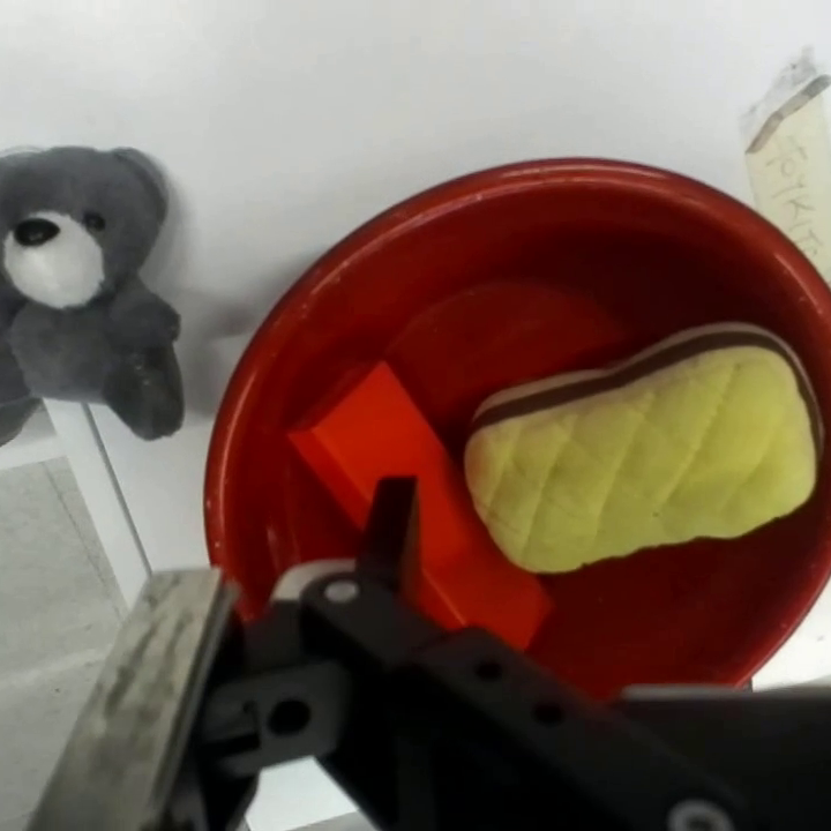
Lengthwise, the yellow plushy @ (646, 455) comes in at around 3 inches.
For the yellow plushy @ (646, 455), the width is 2 inches.
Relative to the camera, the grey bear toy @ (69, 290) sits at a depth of 7 inches.
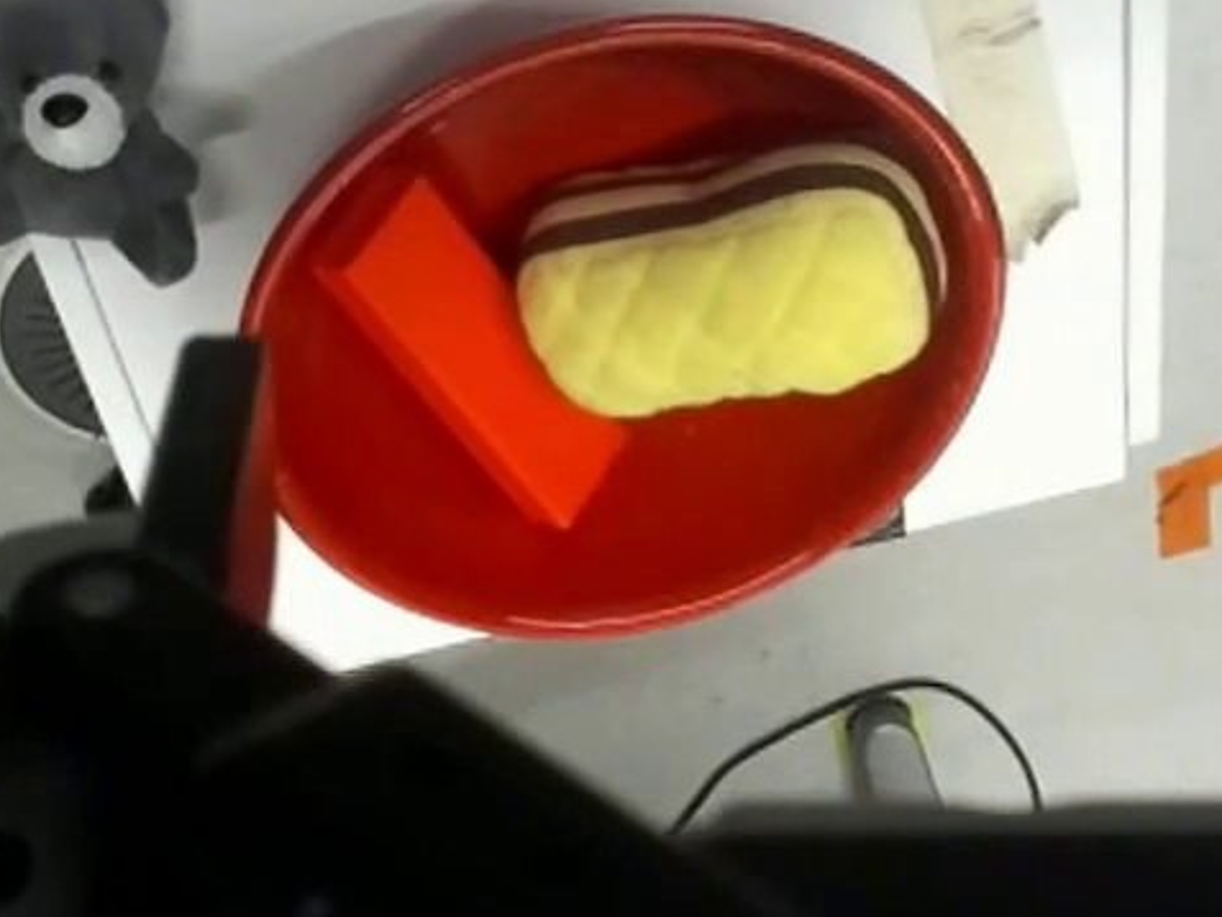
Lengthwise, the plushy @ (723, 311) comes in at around 3 inches.
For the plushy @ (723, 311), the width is 2 inches.
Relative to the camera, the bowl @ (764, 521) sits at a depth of 17 inches.
